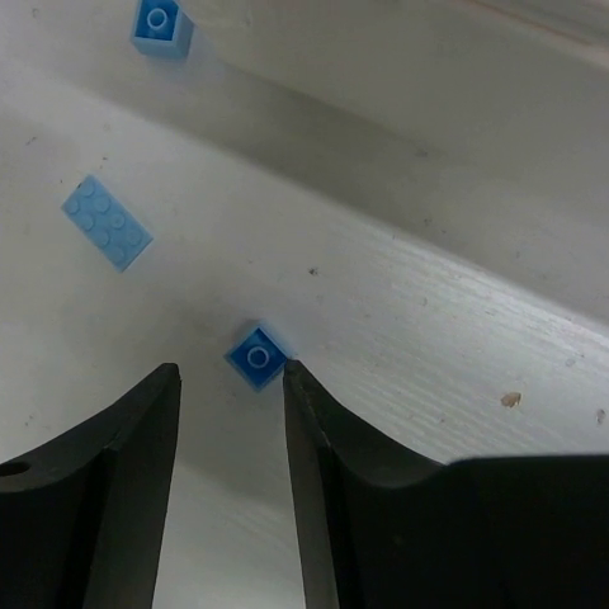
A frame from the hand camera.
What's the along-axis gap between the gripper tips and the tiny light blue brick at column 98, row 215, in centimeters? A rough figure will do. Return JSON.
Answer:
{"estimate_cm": 5}
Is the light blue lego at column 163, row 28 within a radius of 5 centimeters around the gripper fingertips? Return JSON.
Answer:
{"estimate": false}
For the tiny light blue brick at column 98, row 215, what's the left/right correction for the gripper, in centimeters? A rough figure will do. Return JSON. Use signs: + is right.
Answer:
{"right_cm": -5}
